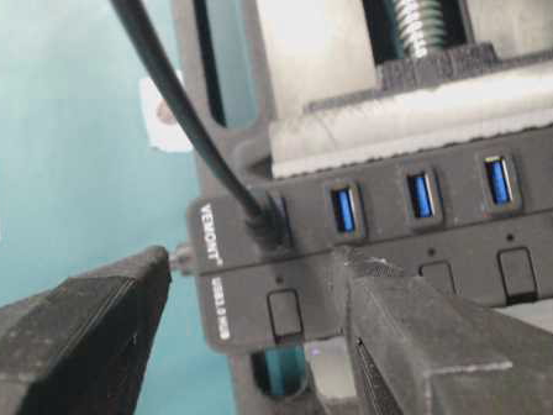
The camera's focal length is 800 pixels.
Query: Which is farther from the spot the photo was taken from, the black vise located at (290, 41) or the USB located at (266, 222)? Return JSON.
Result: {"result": "black vise"}
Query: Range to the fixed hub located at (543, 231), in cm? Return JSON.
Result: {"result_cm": 21.0}
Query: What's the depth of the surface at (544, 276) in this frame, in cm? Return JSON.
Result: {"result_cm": 20.8}
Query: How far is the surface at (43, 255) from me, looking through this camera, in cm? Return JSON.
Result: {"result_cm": 28.6}
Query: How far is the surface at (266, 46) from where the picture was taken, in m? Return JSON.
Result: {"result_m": 0.258}
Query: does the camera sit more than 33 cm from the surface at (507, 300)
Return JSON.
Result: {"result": false}
